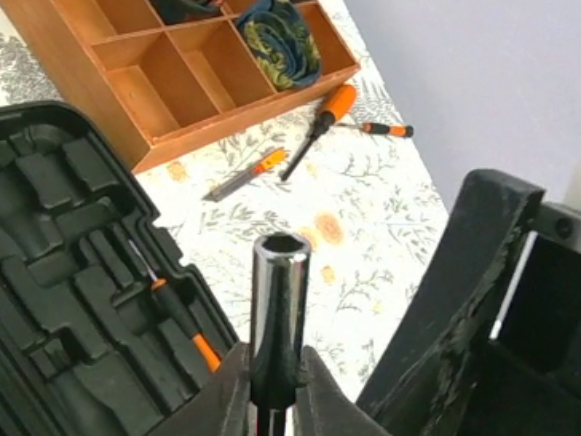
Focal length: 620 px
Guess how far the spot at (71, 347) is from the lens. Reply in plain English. The spot at (71, 347) is at a depth of 36.9 centimeters.
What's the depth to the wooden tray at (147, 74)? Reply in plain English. The wooden tray at (147, 74) is at a depth of 53.9 centimeters.
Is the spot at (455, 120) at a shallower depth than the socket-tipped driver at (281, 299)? no
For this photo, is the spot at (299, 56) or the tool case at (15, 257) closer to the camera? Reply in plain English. Between the spot at (299, 56) and the tool case at (15, 257), the one that comes first in depth is the tool case at (15, 257).
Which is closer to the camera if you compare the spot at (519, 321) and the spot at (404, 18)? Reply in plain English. Of the spot at (519, 321) and the spot at (404, 18), the camera is closer to the spot at (519, 321).
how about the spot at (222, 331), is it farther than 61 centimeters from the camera no
